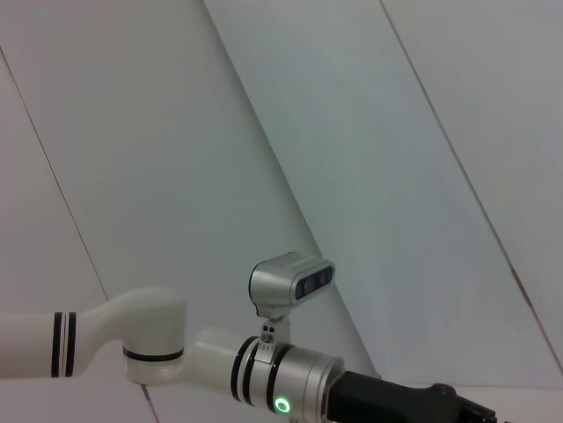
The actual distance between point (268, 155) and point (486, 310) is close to 48.2 centimetres.
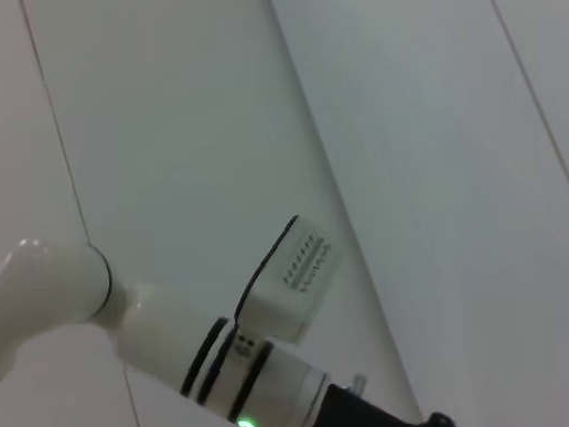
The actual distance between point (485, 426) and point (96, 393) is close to 47.5 centimetres.
